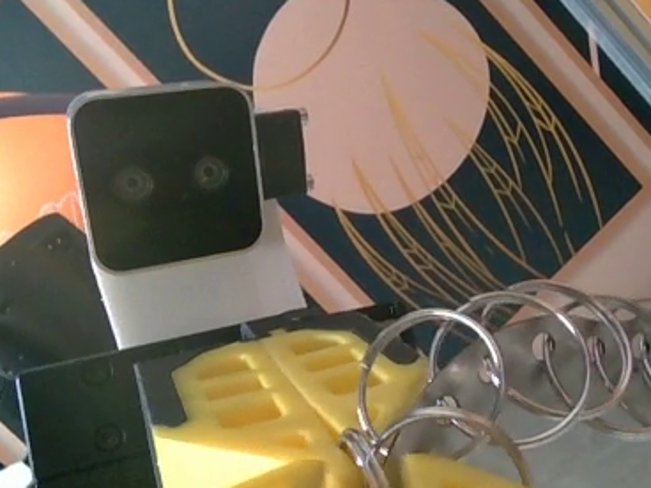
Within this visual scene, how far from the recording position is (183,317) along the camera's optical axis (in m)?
0.175

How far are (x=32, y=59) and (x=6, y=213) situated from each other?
0.157m

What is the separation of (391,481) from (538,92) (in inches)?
28.40

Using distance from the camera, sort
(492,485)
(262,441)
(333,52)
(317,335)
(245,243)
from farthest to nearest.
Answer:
1. (333,52)
2. (245,243)
3. (317,335)
4. (262,441)
5. (492,485)

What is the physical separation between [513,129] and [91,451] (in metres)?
0.672

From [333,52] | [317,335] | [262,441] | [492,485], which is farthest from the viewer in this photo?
[333,52]

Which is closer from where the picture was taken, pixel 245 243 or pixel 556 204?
pixel 245 243

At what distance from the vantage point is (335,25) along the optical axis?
0.732m

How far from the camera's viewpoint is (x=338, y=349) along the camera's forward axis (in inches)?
5.65

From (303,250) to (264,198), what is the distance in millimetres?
569

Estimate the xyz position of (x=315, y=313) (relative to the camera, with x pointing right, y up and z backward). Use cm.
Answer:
(-0.2, -1.7, -17.2)

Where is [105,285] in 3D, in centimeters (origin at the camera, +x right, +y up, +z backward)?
(-5.2, -1.0, -16.9)

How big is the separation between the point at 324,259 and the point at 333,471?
653 millimetres

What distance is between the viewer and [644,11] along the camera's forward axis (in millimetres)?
713

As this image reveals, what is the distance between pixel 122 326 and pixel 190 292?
18mm

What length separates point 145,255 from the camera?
0.169 metres

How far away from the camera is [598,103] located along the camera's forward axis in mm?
757

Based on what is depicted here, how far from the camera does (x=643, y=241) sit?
0.772 meters

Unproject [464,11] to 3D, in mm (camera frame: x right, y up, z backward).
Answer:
(149, 249, -741)

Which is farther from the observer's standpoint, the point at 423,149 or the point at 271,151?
the point at 423,149

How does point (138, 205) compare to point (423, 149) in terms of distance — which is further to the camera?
point (423, 149)

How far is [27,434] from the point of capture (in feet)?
0.509

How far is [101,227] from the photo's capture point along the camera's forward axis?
0.163 m
